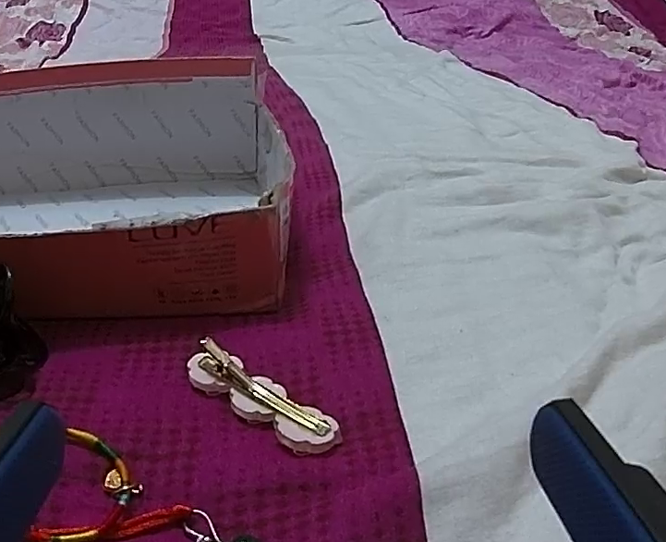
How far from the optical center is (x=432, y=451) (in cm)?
17.7

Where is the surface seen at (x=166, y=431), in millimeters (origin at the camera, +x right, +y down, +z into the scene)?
(-56, 55, 182)

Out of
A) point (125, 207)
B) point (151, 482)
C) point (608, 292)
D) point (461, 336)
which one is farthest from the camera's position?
point (125, 207)

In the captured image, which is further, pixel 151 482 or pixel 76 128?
pixel 76 128

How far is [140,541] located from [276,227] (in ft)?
0.45

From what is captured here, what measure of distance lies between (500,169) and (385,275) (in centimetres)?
16.1

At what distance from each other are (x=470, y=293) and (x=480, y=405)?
71mm

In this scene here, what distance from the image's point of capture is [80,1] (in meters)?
1.10

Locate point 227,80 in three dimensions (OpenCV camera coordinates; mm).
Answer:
(-66, -120, 341)

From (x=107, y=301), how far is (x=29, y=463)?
15.2 centimetres

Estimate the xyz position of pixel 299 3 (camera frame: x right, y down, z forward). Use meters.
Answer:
(-0.067, -0.587, 1.148)

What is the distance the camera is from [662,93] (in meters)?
0.67

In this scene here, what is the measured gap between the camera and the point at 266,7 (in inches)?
44.64

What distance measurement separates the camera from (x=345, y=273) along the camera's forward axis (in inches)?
10.80

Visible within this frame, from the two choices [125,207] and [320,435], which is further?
[125,207]

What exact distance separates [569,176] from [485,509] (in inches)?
11.37

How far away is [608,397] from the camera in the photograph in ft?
0.62

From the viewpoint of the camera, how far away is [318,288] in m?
0.26

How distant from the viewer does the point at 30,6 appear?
1.09m

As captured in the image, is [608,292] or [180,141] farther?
[180,141]

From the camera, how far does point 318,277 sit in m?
0.27

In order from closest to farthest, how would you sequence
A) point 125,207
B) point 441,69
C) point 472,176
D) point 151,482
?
point 151,482, point 125,207, point 472,176, point 441,69
